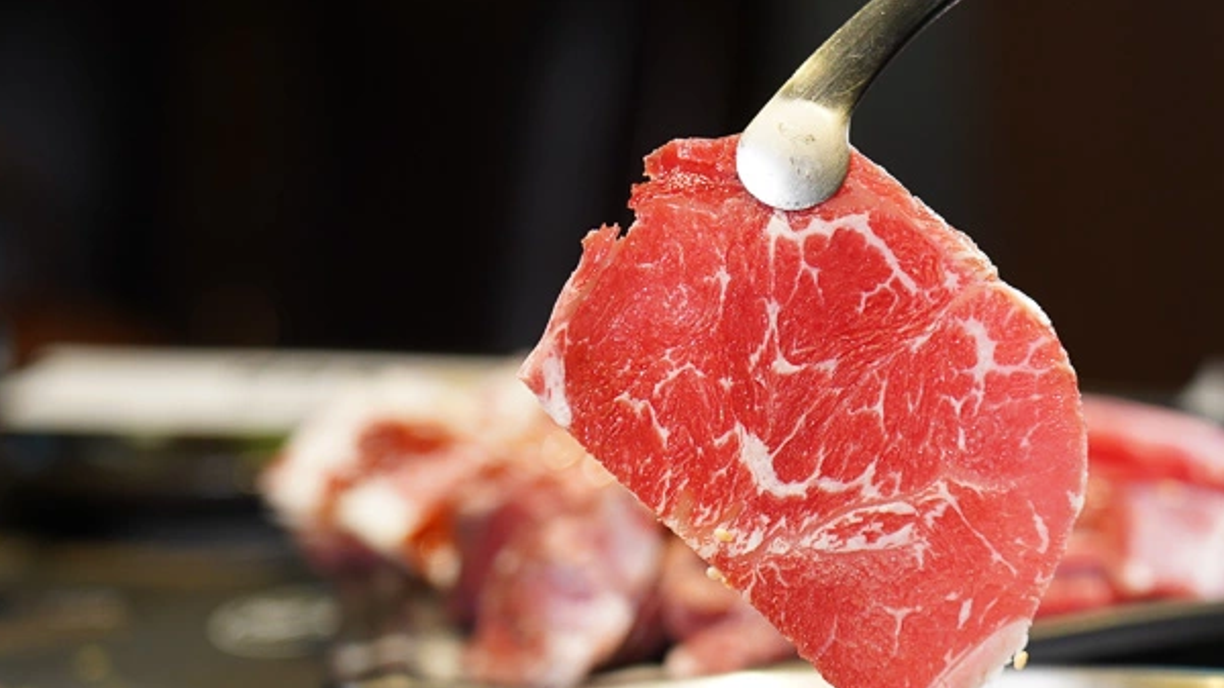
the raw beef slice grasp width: 2.5 inches.
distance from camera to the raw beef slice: 20.3 inches.
